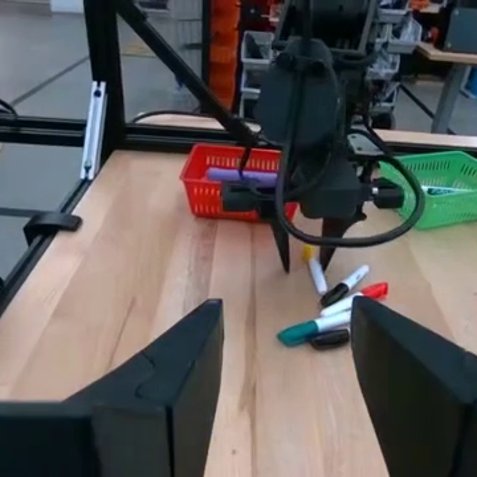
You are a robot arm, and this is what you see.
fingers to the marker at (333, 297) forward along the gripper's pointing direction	28.0 cm
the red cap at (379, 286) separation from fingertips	35.3 cm
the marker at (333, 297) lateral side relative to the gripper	right
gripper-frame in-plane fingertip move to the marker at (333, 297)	7.9 cm right and 14.5 cm down
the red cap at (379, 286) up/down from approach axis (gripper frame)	14.2 cm down
